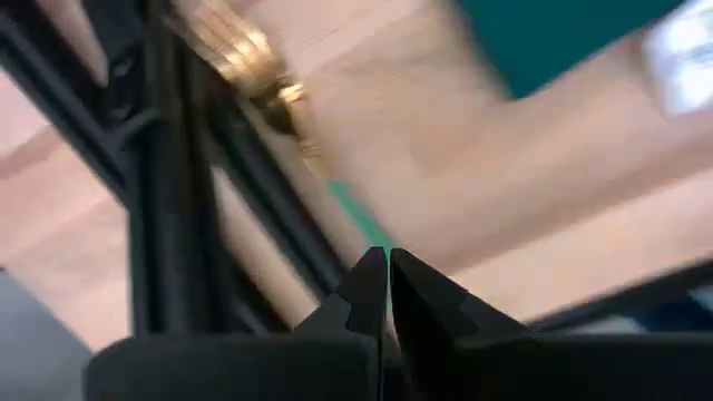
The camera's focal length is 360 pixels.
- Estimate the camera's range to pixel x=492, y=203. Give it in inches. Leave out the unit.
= 7.9
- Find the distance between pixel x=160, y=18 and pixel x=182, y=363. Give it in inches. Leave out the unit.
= 6.7
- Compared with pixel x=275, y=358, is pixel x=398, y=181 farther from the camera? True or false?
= True.
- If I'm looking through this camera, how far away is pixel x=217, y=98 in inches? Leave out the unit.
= 7.0
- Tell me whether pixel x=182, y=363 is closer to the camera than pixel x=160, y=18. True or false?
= True.
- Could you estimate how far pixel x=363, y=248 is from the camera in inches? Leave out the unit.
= 8.7
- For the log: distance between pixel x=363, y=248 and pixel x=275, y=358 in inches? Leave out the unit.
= 7.4
